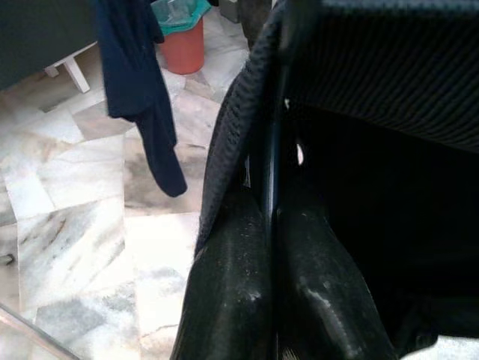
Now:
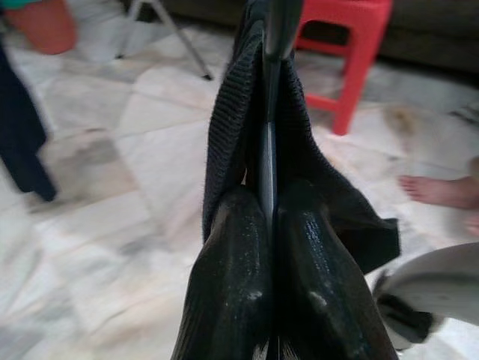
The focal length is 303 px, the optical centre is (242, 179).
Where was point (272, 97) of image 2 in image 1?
on the gripper
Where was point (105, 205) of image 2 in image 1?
[187, 218]
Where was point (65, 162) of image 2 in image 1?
hidden
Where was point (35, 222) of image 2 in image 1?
[126, 216]
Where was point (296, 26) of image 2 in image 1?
on the gripper
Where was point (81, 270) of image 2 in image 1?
[151, 272]
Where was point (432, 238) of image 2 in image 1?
out of view
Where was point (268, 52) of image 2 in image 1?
on the gripper
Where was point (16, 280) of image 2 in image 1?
[99, 263]
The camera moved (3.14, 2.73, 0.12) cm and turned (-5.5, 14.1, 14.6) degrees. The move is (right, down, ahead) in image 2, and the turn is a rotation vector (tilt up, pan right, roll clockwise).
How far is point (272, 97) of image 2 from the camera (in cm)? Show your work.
Match in image 1: it moves with the camera, so can't triangulate
Depth by eye ~ 8.2 cm
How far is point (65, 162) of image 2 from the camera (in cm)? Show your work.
Match in image 1: hidden, so can't triangulate
Depth by eye ~ 96.6 cm
